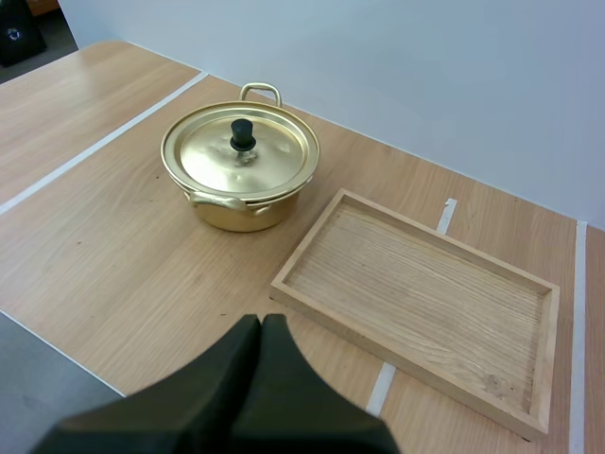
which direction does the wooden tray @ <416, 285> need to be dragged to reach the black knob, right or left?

left

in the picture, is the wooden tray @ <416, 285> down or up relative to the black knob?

down

